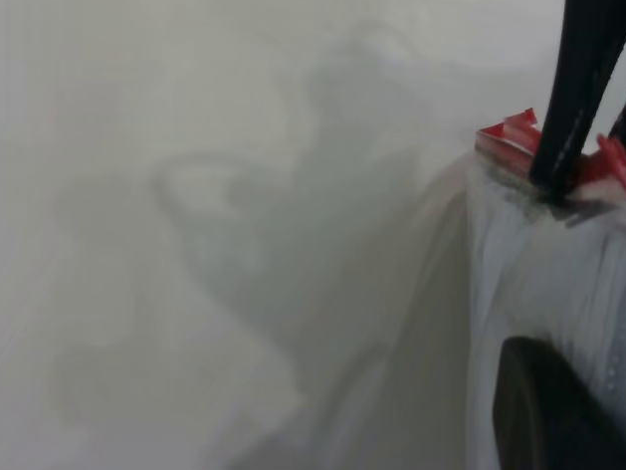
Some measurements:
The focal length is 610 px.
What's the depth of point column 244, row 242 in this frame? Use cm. 29.2
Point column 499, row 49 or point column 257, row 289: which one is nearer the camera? point column 257, row 289
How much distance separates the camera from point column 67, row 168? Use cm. 28.7
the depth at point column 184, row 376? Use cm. 25.3
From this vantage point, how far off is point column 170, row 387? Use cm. 24.9
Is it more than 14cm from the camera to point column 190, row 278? yes
